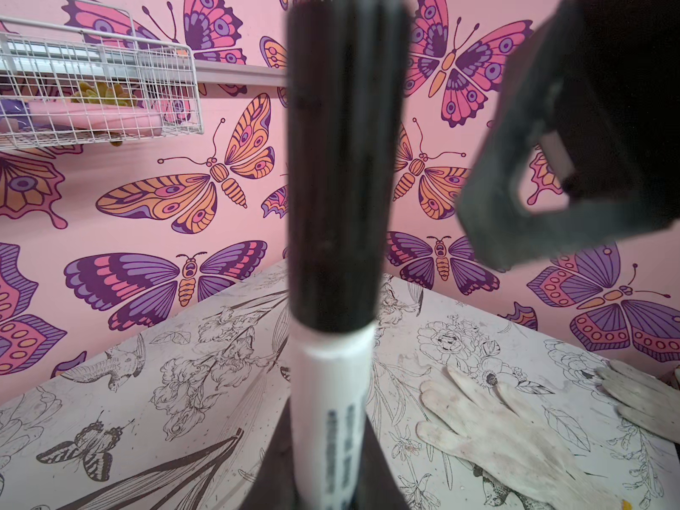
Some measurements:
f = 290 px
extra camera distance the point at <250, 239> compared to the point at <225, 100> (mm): 138
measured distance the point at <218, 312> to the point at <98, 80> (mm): 382
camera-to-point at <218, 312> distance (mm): 551
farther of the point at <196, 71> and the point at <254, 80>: point at <254, 80>
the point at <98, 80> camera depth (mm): 326
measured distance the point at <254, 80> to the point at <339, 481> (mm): 618
